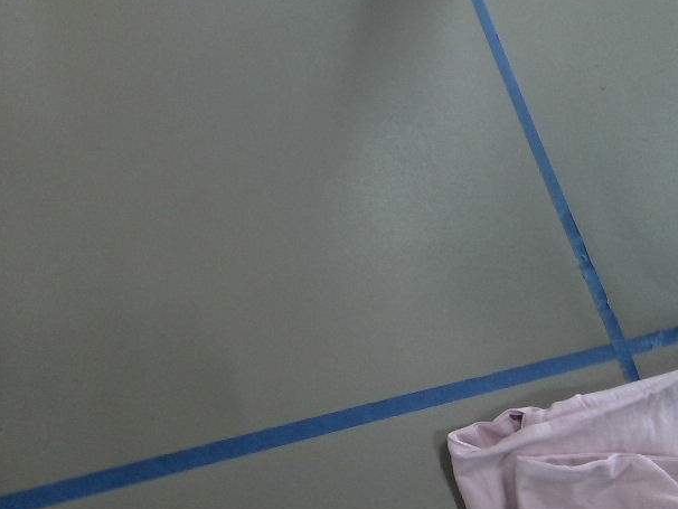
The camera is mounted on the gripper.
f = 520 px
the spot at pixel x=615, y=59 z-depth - 40.4 cm
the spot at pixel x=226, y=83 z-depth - 34.2 cm
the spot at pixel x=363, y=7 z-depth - 38.3 cm
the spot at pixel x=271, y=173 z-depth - 32.4 cm
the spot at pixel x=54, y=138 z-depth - 31.2 cm
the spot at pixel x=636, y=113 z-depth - 38.8 cm
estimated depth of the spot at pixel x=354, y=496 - 26.8 cm
